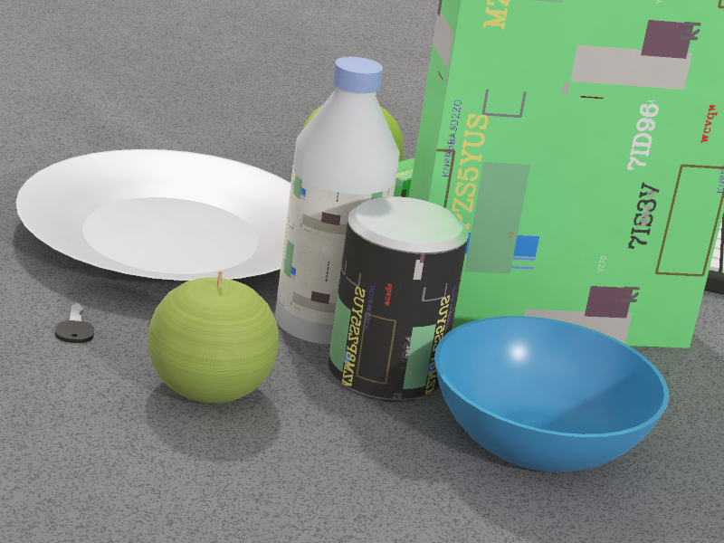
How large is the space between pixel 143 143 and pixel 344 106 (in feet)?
1.171

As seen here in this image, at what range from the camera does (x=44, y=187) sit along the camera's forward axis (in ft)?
3.859

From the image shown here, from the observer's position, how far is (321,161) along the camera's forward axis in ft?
3.306

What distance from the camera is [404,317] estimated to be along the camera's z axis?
974 mm

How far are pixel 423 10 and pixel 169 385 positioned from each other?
2.922ft

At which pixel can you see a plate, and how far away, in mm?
[159,214], 1196 mm

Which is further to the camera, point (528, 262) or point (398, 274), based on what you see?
point (528, 262)

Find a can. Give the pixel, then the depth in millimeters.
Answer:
(395,297), 968 millimeters

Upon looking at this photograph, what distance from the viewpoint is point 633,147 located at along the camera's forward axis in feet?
3.423

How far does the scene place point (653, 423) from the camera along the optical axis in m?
0.933

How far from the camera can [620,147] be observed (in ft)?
3.418

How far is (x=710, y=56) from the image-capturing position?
1023mm

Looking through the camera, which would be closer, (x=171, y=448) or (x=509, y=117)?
(x=171, y=448)

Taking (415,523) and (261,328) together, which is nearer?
(415,523)

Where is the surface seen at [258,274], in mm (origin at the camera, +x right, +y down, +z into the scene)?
(-69, 2, 1086)

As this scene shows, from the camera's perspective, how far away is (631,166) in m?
1.049

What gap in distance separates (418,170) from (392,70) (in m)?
0.513

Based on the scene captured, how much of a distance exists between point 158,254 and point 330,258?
0.161 metres

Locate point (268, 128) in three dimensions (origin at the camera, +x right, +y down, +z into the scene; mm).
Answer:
(-80, -123, 1389)
